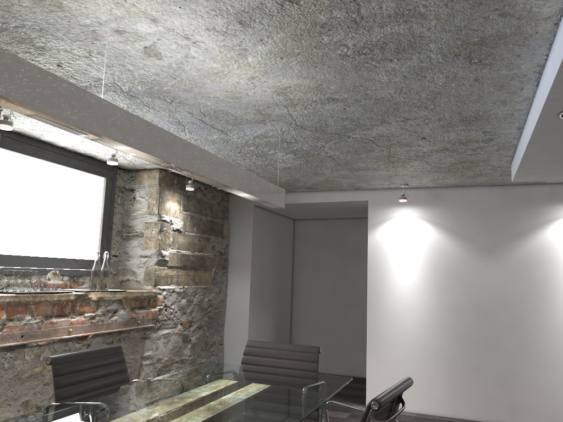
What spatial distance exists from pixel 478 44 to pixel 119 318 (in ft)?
10.2

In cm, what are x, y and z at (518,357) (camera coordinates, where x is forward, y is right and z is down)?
(434, 211, 131)

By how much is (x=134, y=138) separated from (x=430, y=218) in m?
3.74

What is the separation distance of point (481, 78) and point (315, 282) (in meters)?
4.59

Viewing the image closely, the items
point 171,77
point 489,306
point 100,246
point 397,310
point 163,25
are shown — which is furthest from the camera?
point 397,310

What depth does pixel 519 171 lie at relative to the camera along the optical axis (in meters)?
3.39

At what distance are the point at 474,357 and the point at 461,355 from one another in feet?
0.37

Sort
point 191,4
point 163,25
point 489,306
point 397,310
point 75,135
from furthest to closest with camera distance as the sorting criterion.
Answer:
point 397,310 → point 489,306 → point 75,135 → point 163,25 → point 191,4

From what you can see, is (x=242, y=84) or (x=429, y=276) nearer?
(x=242, y=84)

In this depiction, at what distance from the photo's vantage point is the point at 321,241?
21.5 feet

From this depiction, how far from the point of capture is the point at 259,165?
412 centimetres

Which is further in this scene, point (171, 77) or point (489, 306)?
point (489, 306)

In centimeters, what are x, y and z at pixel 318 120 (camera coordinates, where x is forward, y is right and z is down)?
(288, 22, -53)

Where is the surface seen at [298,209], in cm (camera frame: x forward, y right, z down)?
(573, 20, -2)

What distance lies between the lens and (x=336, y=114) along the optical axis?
2749mm

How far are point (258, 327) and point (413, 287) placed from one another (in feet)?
6.03

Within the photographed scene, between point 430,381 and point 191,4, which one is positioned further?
point 430,381

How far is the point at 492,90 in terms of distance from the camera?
2.34 meters

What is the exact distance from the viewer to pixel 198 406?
193 centimetres

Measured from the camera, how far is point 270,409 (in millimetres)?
1922

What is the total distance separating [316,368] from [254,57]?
1711 millimetres

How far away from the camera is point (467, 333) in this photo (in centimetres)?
451

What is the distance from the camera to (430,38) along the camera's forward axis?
186 cm
